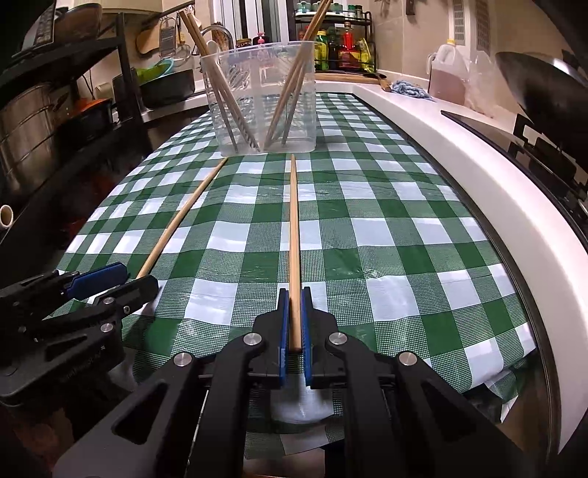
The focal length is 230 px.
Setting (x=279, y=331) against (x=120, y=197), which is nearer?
(x=279, y=331)

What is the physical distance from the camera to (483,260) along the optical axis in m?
0.141

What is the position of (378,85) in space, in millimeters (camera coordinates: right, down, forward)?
(286, -526, 596)

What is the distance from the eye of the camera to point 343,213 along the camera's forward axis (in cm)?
19.2

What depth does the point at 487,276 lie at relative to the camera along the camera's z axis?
0.130 m

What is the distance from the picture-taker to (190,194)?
0.773 feet

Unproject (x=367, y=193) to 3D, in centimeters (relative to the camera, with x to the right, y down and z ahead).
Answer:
(7.2, -4.6, 21.2)

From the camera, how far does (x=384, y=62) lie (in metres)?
0.743

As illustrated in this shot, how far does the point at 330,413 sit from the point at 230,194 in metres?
0.206

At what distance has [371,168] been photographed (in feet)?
0.820

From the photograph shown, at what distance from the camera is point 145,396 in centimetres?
4.5

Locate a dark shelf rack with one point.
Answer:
(67, 54)

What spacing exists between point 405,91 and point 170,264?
2.142 ft

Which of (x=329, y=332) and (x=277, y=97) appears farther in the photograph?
(x=277, y=97)

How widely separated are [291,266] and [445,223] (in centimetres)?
15.0

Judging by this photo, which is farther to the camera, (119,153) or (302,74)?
(119,153)

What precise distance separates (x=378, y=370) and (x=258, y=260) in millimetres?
114

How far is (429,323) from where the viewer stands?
0.375ft
